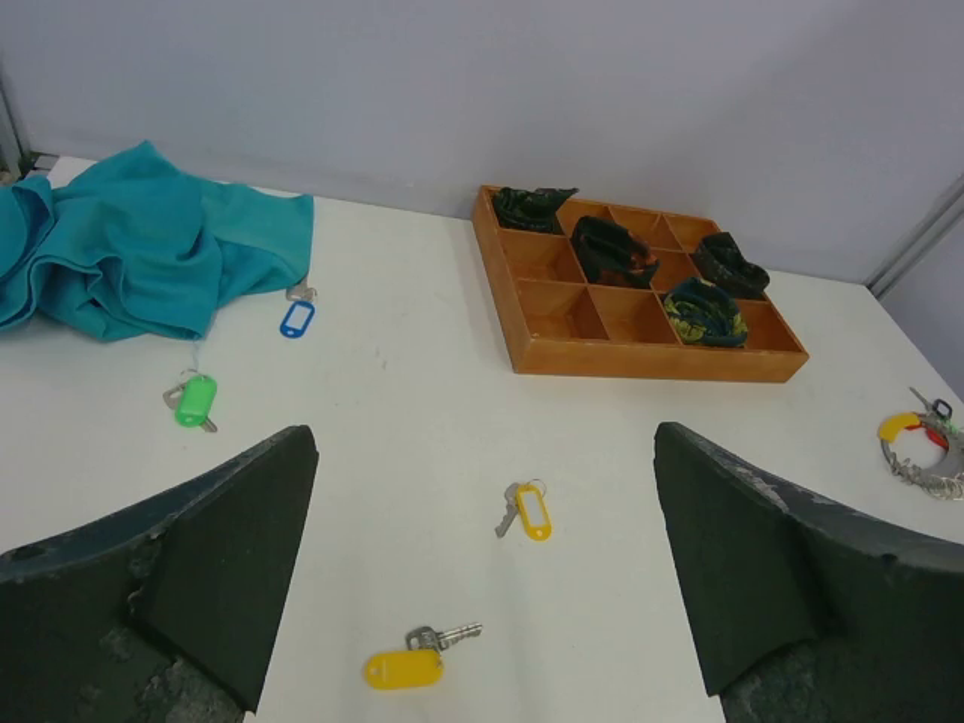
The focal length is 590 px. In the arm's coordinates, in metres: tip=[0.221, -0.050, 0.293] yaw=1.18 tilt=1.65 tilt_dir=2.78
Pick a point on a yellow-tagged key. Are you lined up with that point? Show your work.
Yellow-tagged key: pixel (408, 663)
Going straight down, the gripper lands at: (357, 719)
Gap right in the picture ≈ 0.026 m
Gap up in the picture ≈ 0.030 m
Picture right, in the arm's axes = (cos(yaw), sin(yaw)) = (cos(1.18), sin(1.18)) = (0.381, 0.925)
Picture up, in the arm's axes = (-sin(yaw), cos(yaw)) = (-0.925, 0.381)
Move = gap right · picture right + gap up · picture up = 0.026 · (0.381, 0.925) + 0.030 · (-0.925, 0.381) = (-0.018, 0.035) m
Goal = tip + move = (0.221, -0.050) + (-0.018, 0.035) = (0.203, -0.015) m
Distance to move = √((-0.018)² + 0.035²) = 0.039 m
Lined up (within 0.02 m)? 0.039 ≥ 0.02, so no
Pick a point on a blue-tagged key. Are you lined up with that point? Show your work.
Blue-tagged key: pixel (297, 317)
Going straight down, the gripper lands at: (357, 719)
Gap right in the picture ≈ -0.104 m
Gap up in the picture ≈ 0.320 m
Picture right, in the arm's axes = (cos(yaw), sin(yaw)) = (cos(1.18), sin(1.18)) = (0.381, 0.925)
Picture up, in the arm's axes = (-sin(yaw), cos(yaw)) = (-0.925, 0.381)
Move = gap right · picture right + gap up · picture up = -0.104 · (0.381, 0.925) + 0.320 · (-0.925, 0.381) = (-0.336, 0.026) m
Goal = tip + move = (0.221, -0.050) + (-0.336, 0.026) = (-0.115, -0.024) m
Distance to move = √((-0.336)² + 0.026²) = 0.337 m
Lined up (within 0.02 m)? 0.337 ≥ 0.02, so no
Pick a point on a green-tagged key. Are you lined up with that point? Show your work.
Green-tagged key: pixel (193, 401)
Going straight down, the gripper lands at: (357, 719)
Gap right in the picture ≈ -0.157 m
Gap up in the picture ≈ 0.203 m
Picture right, in the arm's axes = (cos(yaw), sin(yaw)) = (cos(1.18), sin(1.18)) = (0.381, 0.925)
Picture up, in the arm's axes = (-sin(yaw), cos(yaw)) = (-0.925, 0.381)
Move = gap right · picture right + gap up · picture up = -0.157 · (0.381, 0.925) + 0.203 · (-0.925, 0.381) = (-0.248, -0.068) m
Goal = tip + move = (0.221, -0.050) + (-0.248, -0.068) = (-0.027, -0.118) m
Distance to move = √((-0.248)² + (-0.068)²) = 0.257 m
Lined up (within 0.02 m)? 0.257 ≥ 0.02, so no
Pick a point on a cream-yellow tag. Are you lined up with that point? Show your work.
Cream-yellow tag: pixel (526, 511)
Going straight down, the gripper lands at: (357, 719)
Gap right in the picture ≈ 0.110 m
Gap up in the picture ≈ 0.152 m
Picture right, in the arm's axes = (cos(yaw), sin(yaw)) = (cos(1.18), sin(1.18)) = (0.381, 0.925)
Picture up, in the arm's axes = (-sin(yaw), cos(yaw)) = (-0.925, 0.381)
Move = gap right · picture right + gap up · picture up = 0.110 · (0.381, 0.925) + 0.152 · (-0.925, 0.381) = (-0.099, 0.160) m
Goal = tip + move = (0.221, -0.050) + (-0.099, 0.160) = (0.122, 0.110) m
Distance to move = √((-0.099)² + 0.160²) = 0.188 m
Lined up (within 0.02 m)? 0.188 ≥ 0.02, so no
